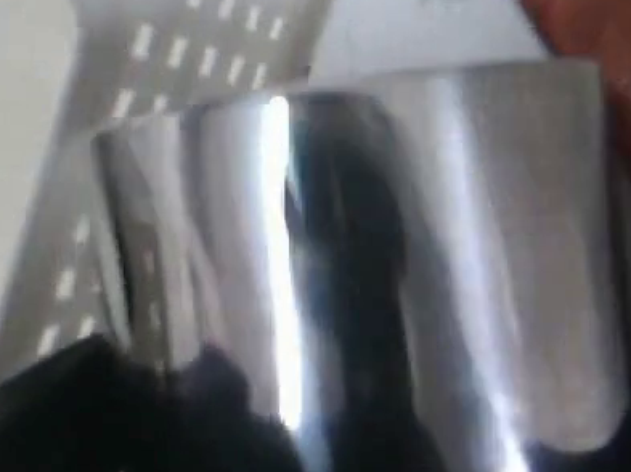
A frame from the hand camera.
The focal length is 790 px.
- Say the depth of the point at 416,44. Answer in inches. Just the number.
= 5.7
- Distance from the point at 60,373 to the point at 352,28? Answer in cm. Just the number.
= 8.1
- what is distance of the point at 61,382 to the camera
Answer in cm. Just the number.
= 10.8
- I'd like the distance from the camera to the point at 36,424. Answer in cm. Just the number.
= 10.1
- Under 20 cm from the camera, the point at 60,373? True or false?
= true
